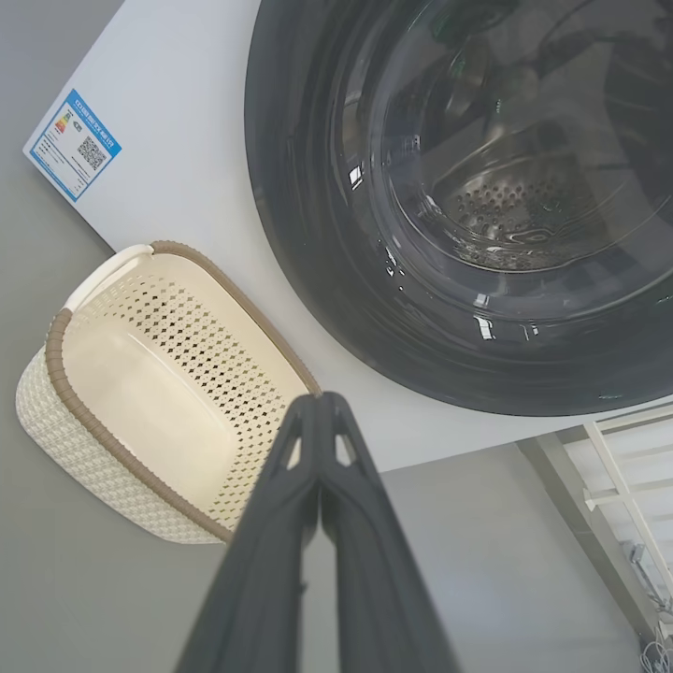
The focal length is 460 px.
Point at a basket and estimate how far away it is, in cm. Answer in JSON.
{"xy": [163, 381], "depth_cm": 53.7}
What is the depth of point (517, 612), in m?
1.049
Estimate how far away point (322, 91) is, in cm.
35.0
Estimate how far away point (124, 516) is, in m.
0.440
